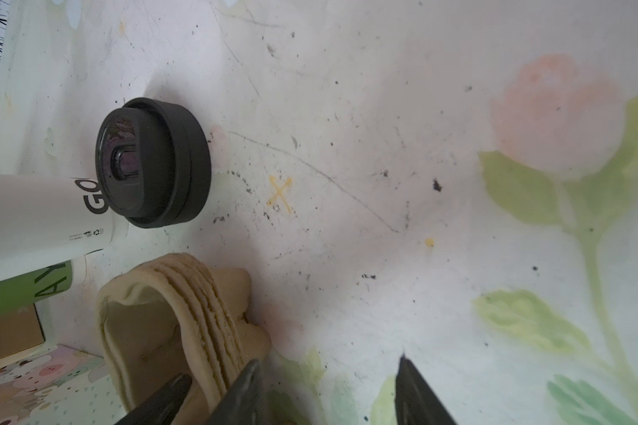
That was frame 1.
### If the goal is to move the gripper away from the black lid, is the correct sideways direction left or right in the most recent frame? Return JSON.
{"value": "right"}

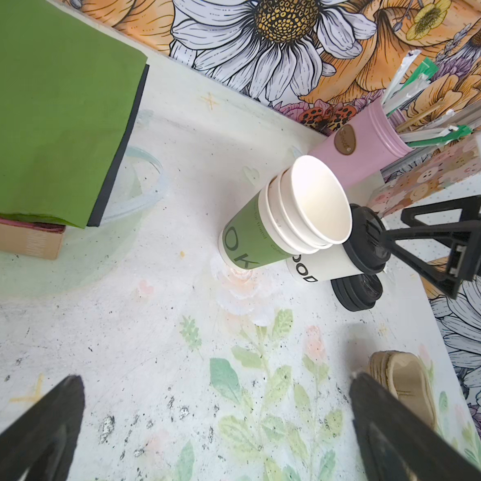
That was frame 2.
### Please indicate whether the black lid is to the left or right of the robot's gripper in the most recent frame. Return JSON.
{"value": "right"}

